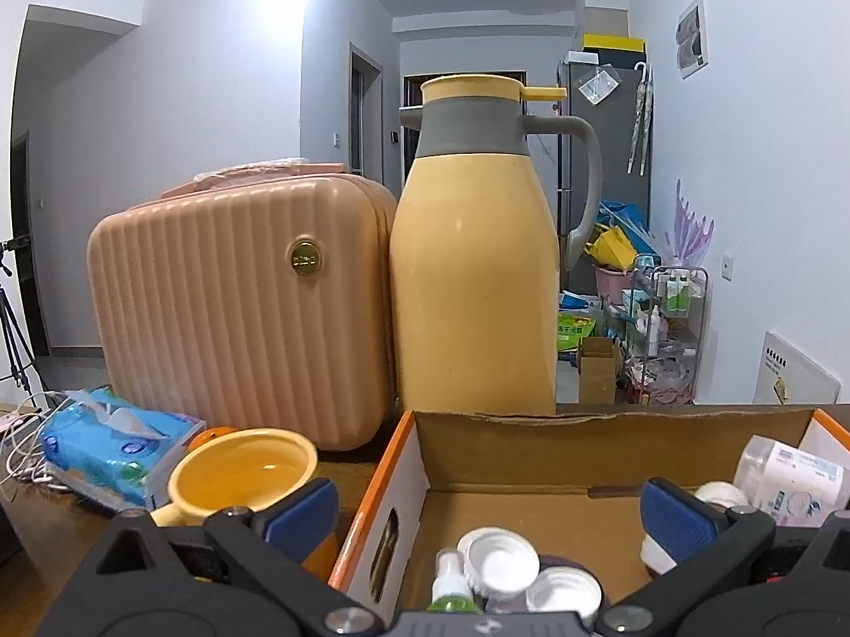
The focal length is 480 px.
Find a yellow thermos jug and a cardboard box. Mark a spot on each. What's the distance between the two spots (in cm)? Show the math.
Yellow thermos jug: pixel (473, 240), depth: about 33.0 cm
Cardboard box: pixel (596, 352), depth: about 209.1 cm
Difference in the image plane: about 48.5 cm
Depth difference = 209.1 - 33.0 = 176.1 cm
Distance = sqrt(difference in the image plane^2 + depth difference^2) = sqrt(48.5^2 + 176.1^2) = 182.7 cm
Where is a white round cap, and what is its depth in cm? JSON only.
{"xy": [561, 587], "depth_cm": 24.2}
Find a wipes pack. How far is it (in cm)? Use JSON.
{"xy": [116, 452], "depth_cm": 27.2}
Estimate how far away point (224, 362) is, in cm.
35.8
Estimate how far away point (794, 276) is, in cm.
114.9
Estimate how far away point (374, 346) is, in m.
0.365
